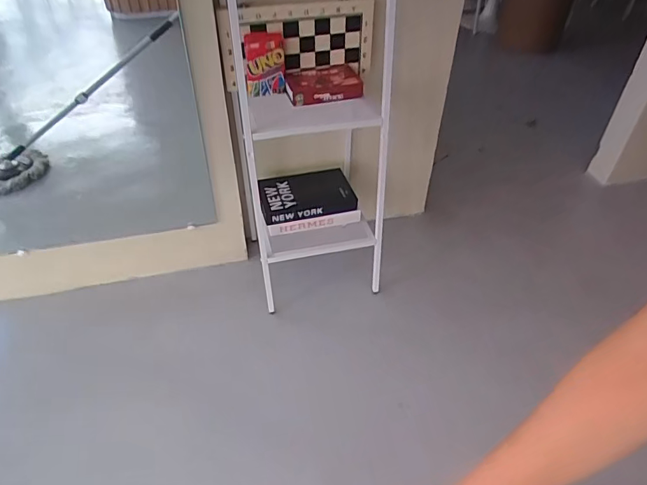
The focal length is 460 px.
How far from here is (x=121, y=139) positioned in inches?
71.58

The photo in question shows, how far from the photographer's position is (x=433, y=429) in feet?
4.833

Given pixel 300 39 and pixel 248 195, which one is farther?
pixel 248 195

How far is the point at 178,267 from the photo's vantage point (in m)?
1.417

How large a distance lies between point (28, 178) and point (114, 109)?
0.509 m

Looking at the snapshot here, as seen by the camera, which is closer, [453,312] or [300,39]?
[300,39]

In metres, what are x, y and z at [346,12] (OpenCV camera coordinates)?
(0.054, -0.533, 1.070)

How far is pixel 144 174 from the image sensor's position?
1800mm

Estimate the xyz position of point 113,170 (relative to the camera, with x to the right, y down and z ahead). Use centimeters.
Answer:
(-77.0, -26.5, 169.6)

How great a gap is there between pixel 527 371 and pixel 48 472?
1358mm

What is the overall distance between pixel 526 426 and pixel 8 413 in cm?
115.2

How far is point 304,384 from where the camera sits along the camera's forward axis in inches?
55.91

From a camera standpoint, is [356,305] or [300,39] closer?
[300,39]

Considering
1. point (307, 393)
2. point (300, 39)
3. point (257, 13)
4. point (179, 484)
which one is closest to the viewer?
point (257, 13)

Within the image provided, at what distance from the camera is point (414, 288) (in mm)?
1442

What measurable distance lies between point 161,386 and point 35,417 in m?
0.291

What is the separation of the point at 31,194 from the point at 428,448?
1.600 metres

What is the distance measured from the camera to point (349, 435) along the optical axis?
144.6 centimetres

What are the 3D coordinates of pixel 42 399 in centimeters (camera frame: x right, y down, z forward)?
(-66.5, 37.1, 109.3)

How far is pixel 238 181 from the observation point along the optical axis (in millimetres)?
1400

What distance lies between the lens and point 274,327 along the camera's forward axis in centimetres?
135.4

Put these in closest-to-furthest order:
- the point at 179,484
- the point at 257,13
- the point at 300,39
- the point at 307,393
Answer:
1. the point at 257,13
2. the point at 300,39
3. the point at 179,484
4. the point at 307,393

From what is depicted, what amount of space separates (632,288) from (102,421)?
161.0cm
